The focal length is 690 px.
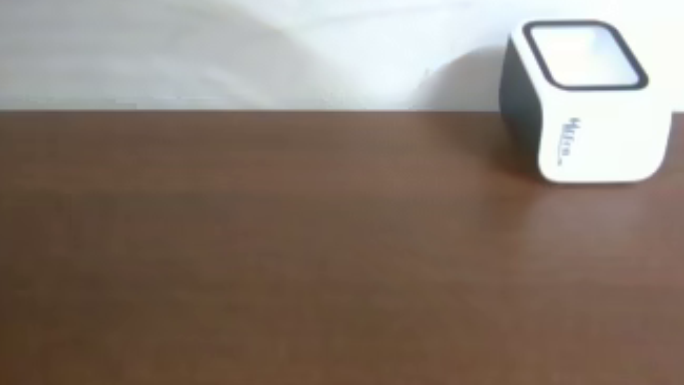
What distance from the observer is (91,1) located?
22.49 inches

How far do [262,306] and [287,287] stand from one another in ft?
0.077

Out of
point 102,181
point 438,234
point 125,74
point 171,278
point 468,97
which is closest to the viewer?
point 171,278

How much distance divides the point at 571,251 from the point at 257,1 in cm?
32.1

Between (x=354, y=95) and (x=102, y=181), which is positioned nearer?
(x=102, y=181)

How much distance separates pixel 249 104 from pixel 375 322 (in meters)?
0.314

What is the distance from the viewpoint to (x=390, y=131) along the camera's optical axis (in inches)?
23.70

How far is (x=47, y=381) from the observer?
32.1 centimetres

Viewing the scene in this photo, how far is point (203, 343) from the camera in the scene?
0.356m

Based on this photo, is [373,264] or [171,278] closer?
[171,278]

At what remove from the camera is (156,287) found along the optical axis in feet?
1.295

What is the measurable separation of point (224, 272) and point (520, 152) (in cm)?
28.0

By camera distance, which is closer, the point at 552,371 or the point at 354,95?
the point at 552,371

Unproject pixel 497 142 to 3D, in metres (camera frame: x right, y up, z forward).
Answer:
(0.124, 0.041, 0.596)

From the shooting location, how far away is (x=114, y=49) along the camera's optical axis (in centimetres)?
59.6

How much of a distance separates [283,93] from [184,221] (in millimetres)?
215

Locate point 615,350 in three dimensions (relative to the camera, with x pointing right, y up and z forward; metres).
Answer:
(0.138, -0.082, 0.381)

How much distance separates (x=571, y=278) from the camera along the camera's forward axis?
1.426ft

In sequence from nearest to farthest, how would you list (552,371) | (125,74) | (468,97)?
(552,371) → (125,74) → (468,97)

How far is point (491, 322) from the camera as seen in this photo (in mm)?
393

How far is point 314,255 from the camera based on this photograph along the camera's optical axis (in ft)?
1.431

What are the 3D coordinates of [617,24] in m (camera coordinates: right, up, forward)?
(0.229, 0.143, 0.632)

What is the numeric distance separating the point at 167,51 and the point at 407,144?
22.7cm
